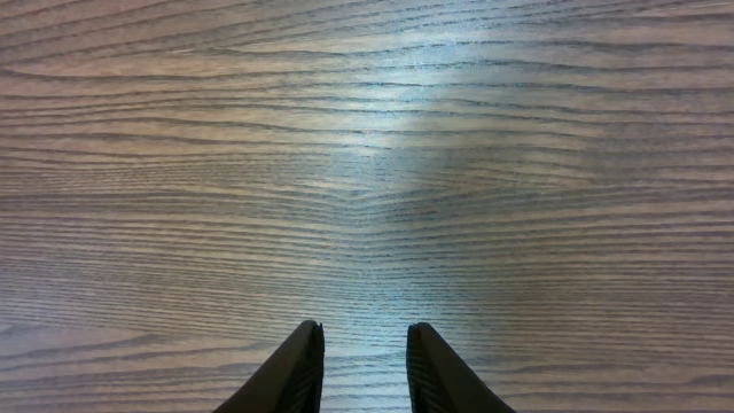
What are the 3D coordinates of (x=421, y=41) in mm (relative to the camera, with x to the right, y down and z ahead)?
(26, -74, 168)

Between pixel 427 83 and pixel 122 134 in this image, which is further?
pixel 122 134

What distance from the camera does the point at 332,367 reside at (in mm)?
215

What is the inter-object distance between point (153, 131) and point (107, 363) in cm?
16.2

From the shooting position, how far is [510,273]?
185 millimetres

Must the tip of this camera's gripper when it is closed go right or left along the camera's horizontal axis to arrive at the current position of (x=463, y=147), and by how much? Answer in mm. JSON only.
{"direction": "right", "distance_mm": 47}

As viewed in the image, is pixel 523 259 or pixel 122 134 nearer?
pixel 523 259

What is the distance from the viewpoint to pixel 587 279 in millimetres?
179

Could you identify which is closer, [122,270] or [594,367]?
[594,367]

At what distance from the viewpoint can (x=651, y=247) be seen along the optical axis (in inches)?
6.73

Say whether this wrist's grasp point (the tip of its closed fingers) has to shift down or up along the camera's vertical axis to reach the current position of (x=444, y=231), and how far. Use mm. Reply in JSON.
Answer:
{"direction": "up", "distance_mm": 22}

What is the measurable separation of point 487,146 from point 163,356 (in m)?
0.231

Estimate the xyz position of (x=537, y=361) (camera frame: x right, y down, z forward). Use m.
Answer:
(0.091, 0.082, 0.193)

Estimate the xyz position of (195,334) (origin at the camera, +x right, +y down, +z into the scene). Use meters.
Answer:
(-0.103, 0.079, 0.227)

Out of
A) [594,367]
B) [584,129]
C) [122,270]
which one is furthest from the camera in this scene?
[122,270]

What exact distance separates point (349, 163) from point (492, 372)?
13.5 centimetres

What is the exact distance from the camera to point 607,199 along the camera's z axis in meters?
0.169

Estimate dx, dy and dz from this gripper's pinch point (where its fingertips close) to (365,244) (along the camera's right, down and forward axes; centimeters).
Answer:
(0.1, -1.4, 10.0)

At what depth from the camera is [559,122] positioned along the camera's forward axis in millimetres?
165

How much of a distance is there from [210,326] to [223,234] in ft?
0.198

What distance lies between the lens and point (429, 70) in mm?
170

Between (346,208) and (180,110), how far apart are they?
0.334ft

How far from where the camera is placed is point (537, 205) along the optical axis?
0.575ft

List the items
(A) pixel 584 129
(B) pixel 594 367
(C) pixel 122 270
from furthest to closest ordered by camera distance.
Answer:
(C) pixel 122 270
(B) pixel 594 367
(A) pixel 584 129

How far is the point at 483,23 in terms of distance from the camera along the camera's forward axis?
0.162m

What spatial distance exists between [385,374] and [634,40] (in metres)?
0.201

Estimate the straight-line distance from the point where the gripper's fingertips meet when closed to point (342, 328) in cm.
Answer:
11.9
